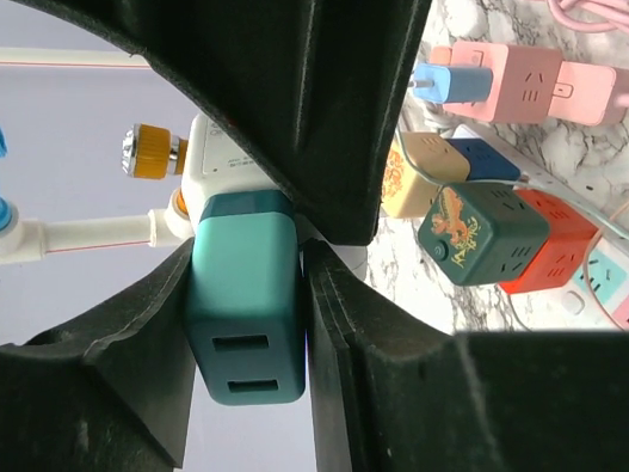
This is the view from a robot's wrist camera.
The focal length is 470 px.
**If the teal plug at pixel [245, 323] were pushed sideways until it fit snugly against the green cube at pixel [481, 232], which way would it travel in the photo, right or left?
A. right B. left**
A. right

**Scanning the image column by column from right to left, which do you reach first, the green cube at pixel [481, 232] or the teal plug?
A. the green cube B. the teal plug**
A. the green cube

**Does reaching the green cube at pixel [481, 232] with the camera take a longer move than reaching the teal plug?
A. no B. yes**
B. yes

**After spinning the image half a turn, is the yellow plastic cube socket on the right-hand side?
A. no B. yes**
A. no

**Which of the yellow plastic cube socket or the teal plug sits with a smaller gap to the image's lower border?
A. the teal plug B. the yellow plastic cube socket**
A. the teal plug

**Cutting away the image from the top down, is the teal plug gone before the yellow plastic cube socket?
A. no B. yes**
A. no

